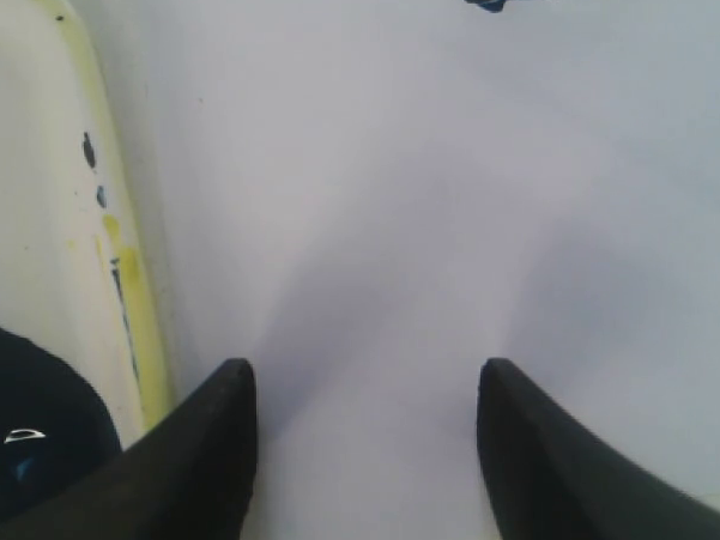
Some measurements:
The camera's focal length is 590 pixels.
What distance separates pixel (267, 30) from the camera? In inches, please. The camera sees pixel (267, 30) at a depth of 5.7 inches.
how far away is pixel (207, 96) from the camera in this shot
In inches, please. The camera sees pixel (207, 96) at a depth of 5.6 inches.
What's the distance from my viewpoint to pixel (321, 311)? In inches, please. Judging by eye, pixel (321, 311) is 5.3 inches from the camera.
